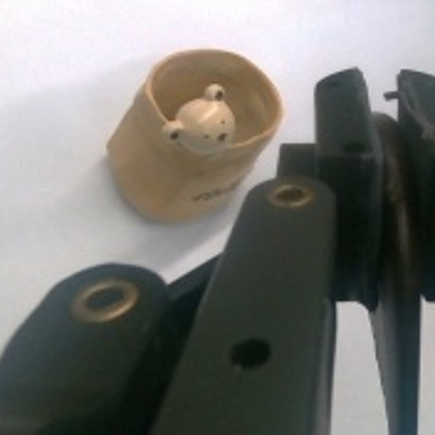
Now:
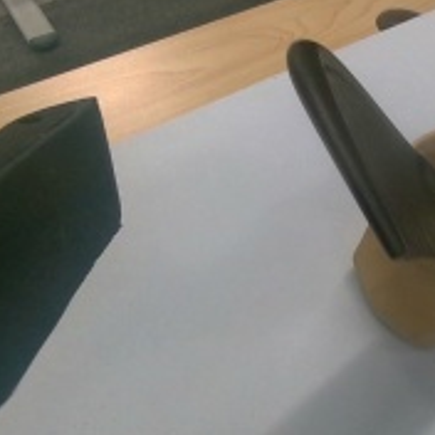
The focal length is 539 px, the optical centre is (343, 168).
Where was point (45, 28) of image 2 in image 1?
out of view
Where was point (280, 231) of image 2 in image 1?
[42, 114]
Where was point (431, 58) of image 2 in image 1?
out of view
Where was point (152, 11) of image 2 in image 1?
out of view
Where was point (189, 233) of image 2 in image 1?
out of view
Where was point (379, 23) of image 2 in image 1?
out of view
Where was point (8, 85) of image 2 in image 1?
out of view
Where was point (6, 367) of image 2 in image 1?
on the gripper
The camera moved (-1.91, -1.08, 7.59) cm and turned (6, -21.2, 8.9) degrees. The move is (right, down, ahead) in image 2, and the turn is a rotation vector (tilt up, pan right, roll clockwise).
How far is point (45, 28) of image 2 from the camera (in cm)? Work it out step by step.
Same point in image 1: out of view, so can't triangulate
Depth ≈ 125.3 cm
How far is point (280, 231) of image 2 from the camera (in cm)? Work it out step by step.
Same point in image 1: (42, 114)
Lens distortion: small
With the camera's turn undone = (42, 114) rotated by (-6, 21.2, -8.9) degrees = (267, 201)
Parallax in y = 201 − 231 = -30 px
Pixels from centre = 201 − 168 = 33 px
Depth = (focal length × move down − pixels from centre × move ahead) / parallax = (539 × (-1.08) − 33 × 7.59) / (-30) = (-582.12 − 250.47) / (-30) = -832.59 / (-30) = 27.8 cm
